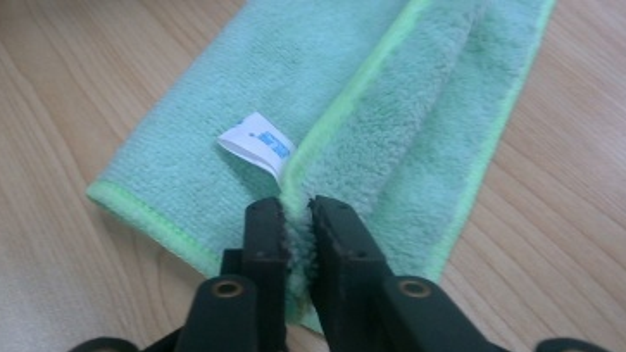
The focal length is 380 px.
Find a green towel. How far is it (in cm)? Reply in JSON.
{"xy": [383, 80], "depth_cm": 14.3}
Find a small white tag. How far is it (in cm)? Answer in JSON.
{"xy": [254, 142], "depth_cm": 13.0}
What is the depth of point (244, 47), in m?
0.17
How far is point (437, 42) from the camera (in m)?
0.15
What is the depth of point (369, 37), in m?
0.17
